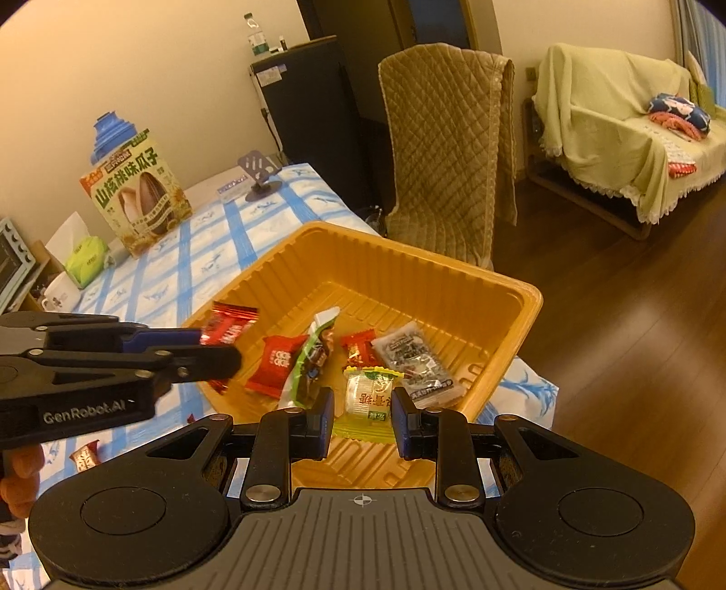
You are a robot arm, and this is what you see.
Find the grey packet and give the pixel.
(415, 360)
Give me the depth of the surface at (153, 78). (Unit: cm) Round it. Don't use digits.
eighty-nine centimetres
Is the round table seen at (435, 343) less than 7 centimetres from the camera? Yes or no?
not in the image
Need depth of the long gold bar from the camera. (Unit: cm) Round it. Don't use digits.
no long gold bar in this image
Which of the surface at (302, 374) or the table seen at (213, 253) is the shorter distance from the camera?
the surface at (302, 374)
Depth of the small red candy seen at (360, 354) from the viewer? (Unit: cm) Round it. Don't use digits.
twenty-nine centimetres
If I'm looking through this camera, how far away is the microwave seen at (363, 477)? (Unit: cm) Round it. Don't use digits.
can't see any microwave
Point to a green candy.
(366, 400)
